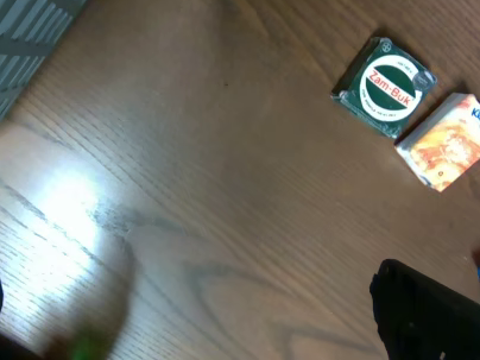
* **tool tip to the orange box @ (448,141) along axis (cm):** 22.8
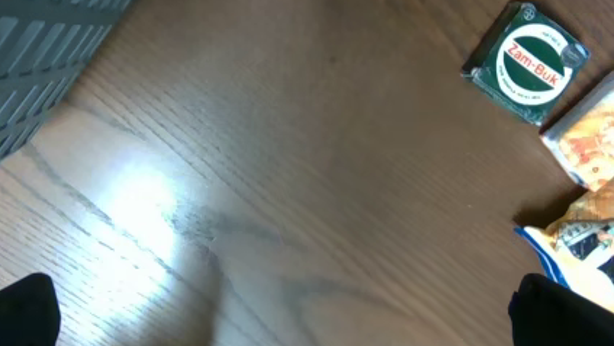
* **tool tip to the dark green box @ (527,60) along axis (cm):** 24.7
